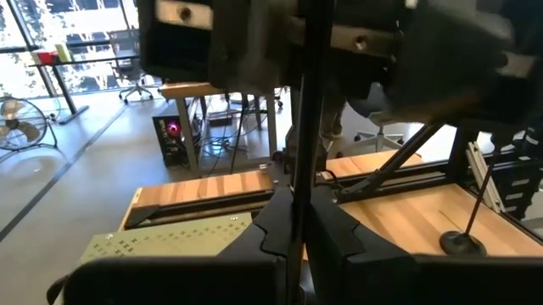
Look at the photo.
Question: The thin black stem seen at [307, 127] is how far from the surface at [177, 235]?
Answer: 34.1 centimeters.

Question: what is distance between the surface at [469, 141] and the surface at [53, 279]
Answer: 197.7 centimeters.

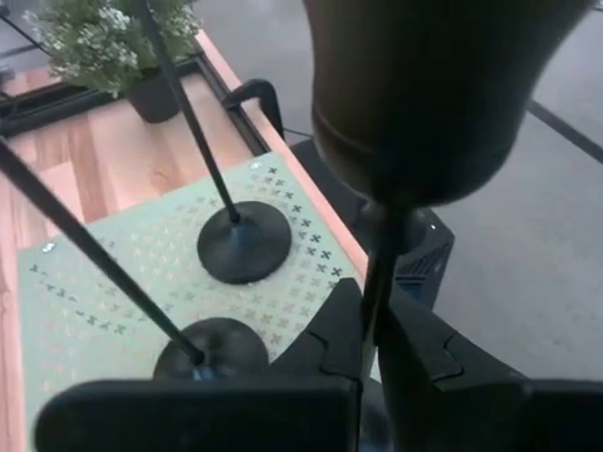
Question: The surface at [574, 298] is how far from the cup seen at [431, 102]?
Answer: 135.9 centimeters.

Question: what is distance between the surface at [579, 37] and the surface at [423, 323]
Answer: 244.1 centimeters.

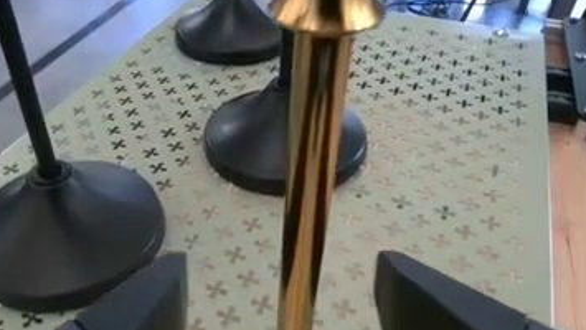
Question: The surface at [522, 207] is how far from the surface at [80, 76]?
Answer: 220.0 centimeters.

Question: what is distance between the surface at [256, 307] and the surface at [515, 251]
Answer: 9.2 centimeters.

